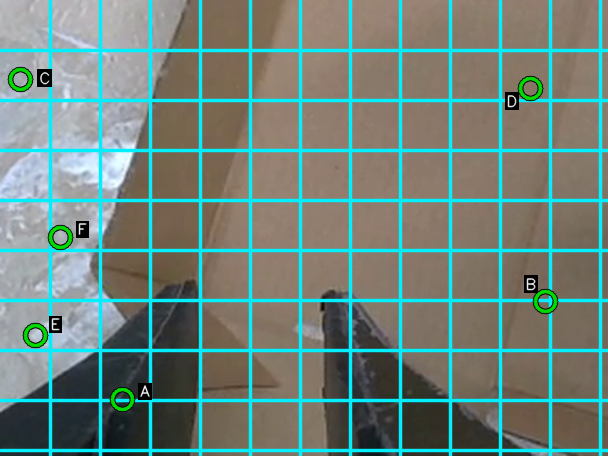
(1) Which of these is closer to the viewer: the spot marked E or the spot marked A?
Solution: spot marked A
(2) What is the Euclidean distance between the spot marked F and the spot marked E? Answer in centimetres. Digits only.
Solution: 2.8
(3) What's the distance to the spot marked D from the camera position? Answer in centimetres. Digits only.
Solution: 25.2
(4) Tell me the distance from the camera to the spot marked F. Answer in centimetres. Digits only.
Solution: 23.3
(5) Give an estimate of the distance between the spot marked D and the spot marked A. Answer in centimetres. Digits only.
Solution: 19.0
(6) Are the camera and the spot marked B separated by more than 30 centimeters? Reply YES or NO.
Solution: NO
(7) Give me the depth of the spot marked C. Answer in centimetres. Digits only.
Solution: 23.5
